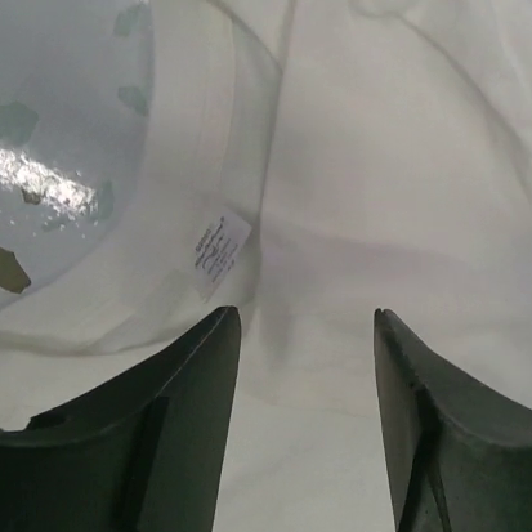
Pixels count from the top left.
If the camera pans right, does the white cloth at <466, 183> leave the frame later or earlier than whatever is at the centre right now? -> Later.
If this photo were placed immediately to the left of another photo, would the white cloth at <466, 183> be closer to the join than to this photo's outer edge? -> Yes.
